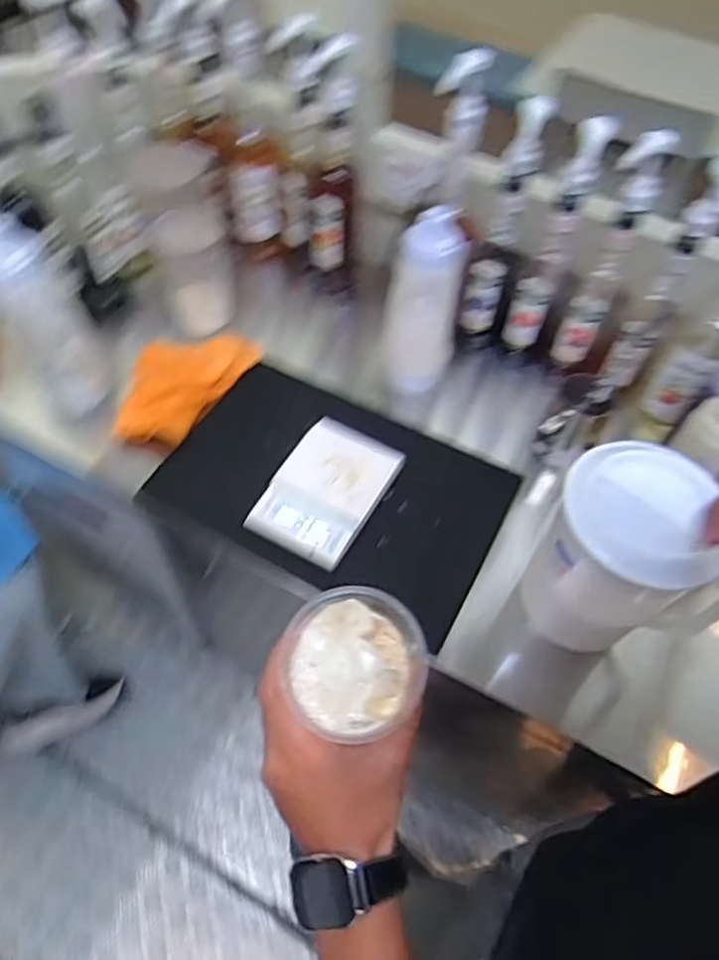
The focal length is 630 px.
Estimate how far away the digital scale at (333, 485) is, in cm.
83.2
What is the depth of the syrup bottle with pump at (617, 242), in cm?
83.9
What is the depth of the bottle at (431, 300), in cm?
85.3
